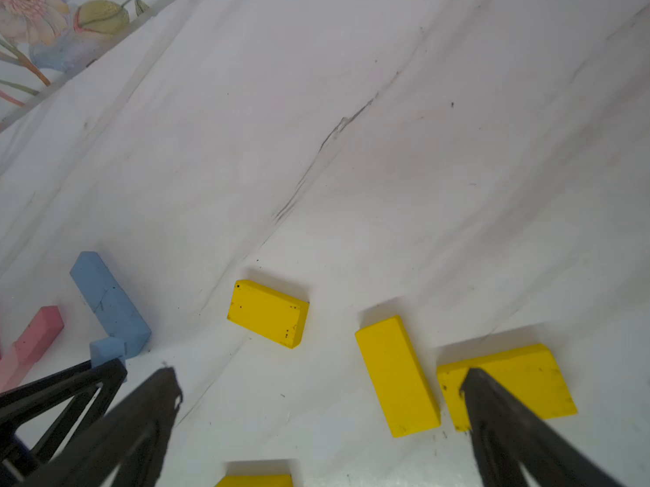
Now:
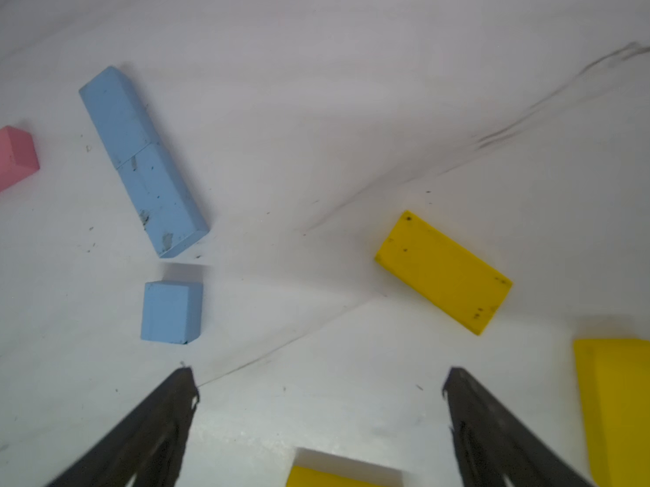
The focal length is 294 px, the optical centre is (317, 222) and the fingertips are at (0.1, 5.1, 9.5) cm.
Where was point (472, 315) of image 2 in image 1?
[284, 336]
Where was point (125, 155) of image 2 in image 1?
[96, 302]
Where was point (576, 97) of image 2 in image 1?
[321, 165]
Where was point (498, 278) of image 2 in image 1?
[292, 306]
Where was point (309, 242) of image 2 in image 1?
[202, 319]
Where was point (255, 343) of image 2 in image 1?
[189, 397]
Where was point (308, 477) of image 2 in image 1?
[234, 480]
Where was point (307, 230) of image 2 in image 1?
[200, 311]
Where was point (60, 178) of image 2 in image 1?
[75, 327]
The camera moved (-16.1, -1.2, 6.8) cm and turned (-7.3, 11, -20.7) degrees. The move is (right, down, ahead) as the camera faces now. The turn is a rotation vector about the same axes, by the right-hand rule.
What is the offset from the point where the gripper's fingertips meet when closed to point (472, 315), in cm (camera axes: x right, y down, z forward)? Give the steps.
Match in image 1: (284, 336)
Lens distortion: small
Corrected for the turn = (284, 336) rotated by (7.3, -11, 20.7) degrees = (196, 271)
Parallax in x = 196 − 472 = -276 px
Pixels from centre = 196 − 317 = -121 px
Depth = (focal length × move right − pixels from centre × move ahead) ÷ parallax = (294 × (-16.1) − (-121) × 6.8) ÷ (-276) = (-4733.4 − (-822.8)) ÷ (-276) = -3910.6 ÷ (-276) = 14.2 cm
Right of the camera ≈ 7.5 cm
Down from the camera ≈ 4.2 cm
From the fingertips = (right, down, depth) − fingertips = (7.5, 4.2, 14.2) − (0.1, 5.1, 9.5) = (7.4, -0.9, 4.7) cm
Between the fingers? no
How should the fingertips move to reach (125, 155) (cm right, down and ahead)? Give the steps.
Match in image 1: (96, 302)
Lens distortion: small
Corrected for the turn = (96, 302) rotated by (7.3, -11, 20.7) degrees = (-16, 166)
Parallax in x = -16 − 125 = -141 px
Pixels from centre = -16 − 317 = -333 px
Depth = (focal length × move right − pixels from centre × move ahead) ÷ parallax = (294 × (-16.1) − (-333) × 6.8) ÷ (-141) = (-4733.4 − (-2264.4)) ÷ (-141) = -2469 ÷ (-141) = 17.5 cm
Right of the camera ≈ -11.4 cm
Down from the camera ≈ -3.7 cm
From the fingertips = (right, down, depth) − fingertips = (-11.4, -3.7, 17.5) − (0.1, 5.1, 9.5) = (-11.5, -8.8, 8.0) cm
Between the fingers? no
